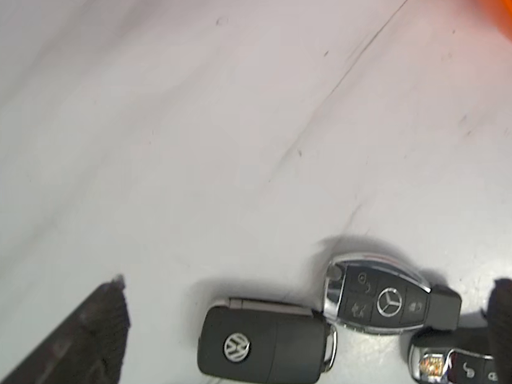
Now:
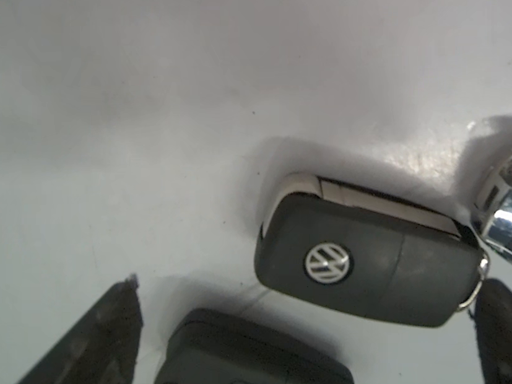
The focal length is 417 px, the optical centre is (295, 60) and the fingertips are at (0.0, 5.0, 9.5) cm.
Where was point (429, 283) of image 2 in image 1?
[299, 350]
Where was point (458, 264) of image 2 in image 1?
[314, 334]
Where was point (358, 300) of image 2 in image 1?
[259, 370]
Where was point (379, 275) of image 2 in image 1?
[267, 350]
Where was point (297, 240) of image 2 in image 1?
[216, 335]
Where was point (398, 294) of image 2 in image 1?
[281, 361]
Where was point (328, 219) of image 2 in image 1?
[232, 318]
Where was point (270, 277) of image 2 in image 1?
[206, 365]
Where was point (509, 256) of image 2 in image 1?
[343, 323]
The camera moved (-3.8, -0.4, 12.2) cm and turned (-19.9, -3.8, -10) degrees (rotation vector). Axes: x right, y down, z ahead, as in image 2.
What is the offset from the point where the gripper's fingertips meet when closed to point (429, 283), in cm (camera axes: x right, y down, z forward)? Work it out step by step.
Match in image 1: (299, 350)
Lens distortion: small
With the camera's turn undone = (299, 350) rotated by (19.9, 3.8, 10) degrees = (293, 171)
Disparity in x = 293 − 429 = -136 px
Pixels from centre = 293 − 295 = -2 px
Depth = (focal length × move right − pixels from centre × move ahead) / disparity = (417 × (-3.8) − (-2) × 12.2) / (-136) = (-1584.6 − (-24.4)) / (-136) = -1560.2 / (-136) = 11.5 cm
Right of the camera ≈ 3.7 cm
Down from the camera ≈ 5.7 cm
Offset = (right, down, depth) − fingertips = (3.7, 5.7, 11.5) − (0.0, 5.0, 9.5) = (3.7, 0.7, 2.0) cm
Is that point where the fingertips would close? maybe
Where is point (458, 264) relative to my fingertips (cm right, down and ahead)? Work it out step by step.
Match in image 1: (314, 334)
Lens distortion: small
With the camera's turn undone = (314, 334) rotated by (19.9, 3.8, 10) degrees = (308, 162)
Disparity in x = 308 − 458 = -150 px
Pixels from centre = 308 − 295 = 13 px
Depth = (focal length × move right − pixels from centre × move ahead) / disparity = (417 × (-3.8) − 13 × 12.2) / (-150) = (-1584.6 − 158.6) / (-150) = -1743.2 / (-150) = 11.6 cm
Right of the camera ≈ 4.5 cm
Down from the camera ≈ 5.3 cm
Offset = (right, down, depth) − fingertips = (4.5, 5.3, 11.6) − (0.0, 5.0, 9.5) = (4.5, 0.3, 2.1) cm
Is that point where the fingertips would close? no
